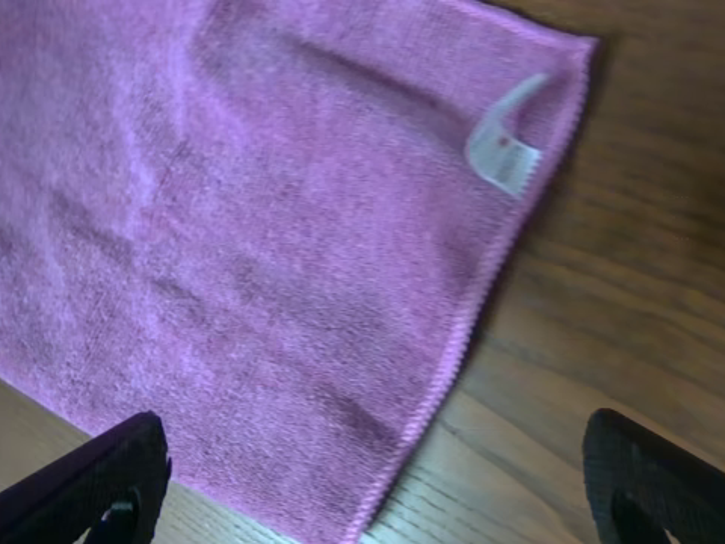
1. Which one is closer up, the spot at pixel x=145, y=401 or the spot at pixel x=556, y=100?
the spot at pixel x=556, y=100
2. Check which of the spot at pixel x=257, y=56 and the spot at pixel x=509, y=351 is farther from the camera.
the spot at pixel x=257, y=56
3. Tell me the distance from the viewpoint to the spot at pixel x=428, y=215. No need to be exact.
~0.16 meters
4. depth of the spot at pixel x=419, y=423
No need to be exact.
~0.17 meters
5. The spot at pixel x=556, y=100 is how far from the spot at pixel x=419, y=423? No need to be exact.
~0.11 meters
6. Give me the depth of the spot at pixel x=308, y=346. No need to be exact.
~0.18 meters
